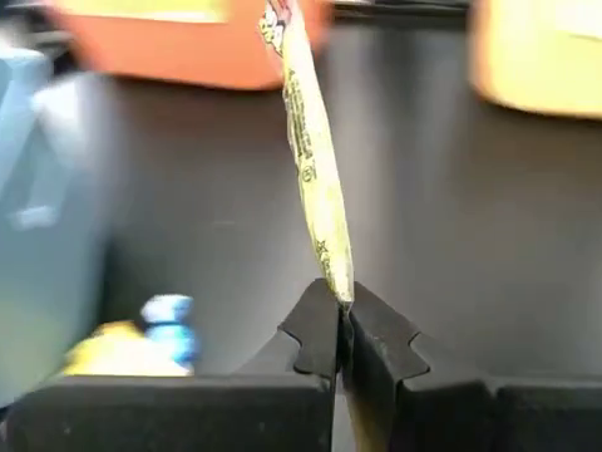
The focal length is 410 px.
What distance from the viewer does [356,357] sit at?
8.2cm

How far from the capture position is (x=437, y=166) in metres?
0.320

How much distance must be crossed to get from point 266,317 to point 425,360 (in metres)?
0.190

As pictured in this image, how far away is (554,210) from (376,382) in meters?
0.271

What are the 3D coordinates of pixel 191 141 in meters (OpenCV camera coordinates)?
(-0.099, -0.077, 0.368)

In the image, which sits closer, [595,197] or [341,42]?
[595,197]

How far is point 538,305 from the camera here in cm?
23.6

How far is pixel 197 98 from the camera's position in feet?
1.354

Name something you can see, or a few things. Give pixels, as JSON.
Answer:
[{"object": "slim yellowish clear-wrapped candy stick", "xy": [307, 139]}]

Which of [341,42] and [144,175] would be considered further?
[341,42]

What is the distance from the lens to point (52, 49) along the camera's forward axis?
0.504m

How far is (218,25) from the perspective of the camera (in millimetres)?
342

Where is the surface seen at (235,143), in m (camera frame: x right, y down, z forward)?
(-0.058, -0.073, 0.360)

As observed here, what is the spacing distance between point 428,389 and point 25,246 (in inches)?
8.20

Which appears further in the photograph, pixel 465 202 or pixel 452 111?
pixel 452 111

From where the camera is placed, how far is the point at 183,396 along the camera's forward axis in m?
0.035

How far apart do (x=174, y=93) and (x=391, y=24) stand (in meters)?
0.267

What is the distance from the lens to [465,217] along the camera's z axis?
28.3cm
